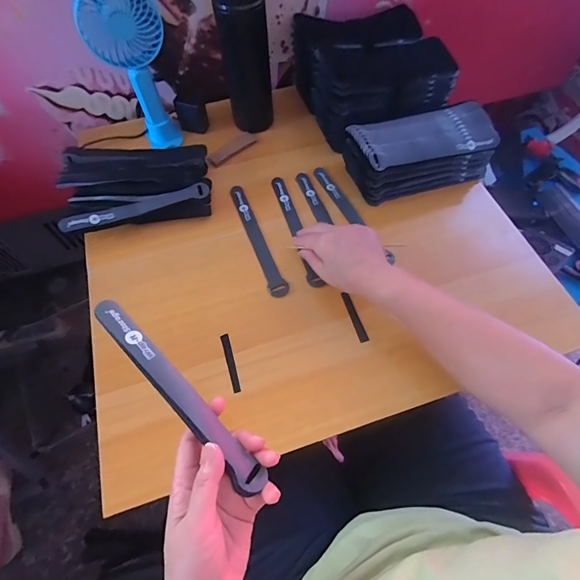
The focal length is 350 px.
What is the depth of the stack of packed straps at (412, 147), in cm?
50.4
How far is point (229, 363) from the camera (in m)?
0.405
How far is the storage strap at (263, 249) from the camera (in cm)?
49.0
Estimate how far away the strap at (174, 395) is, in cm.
28.5
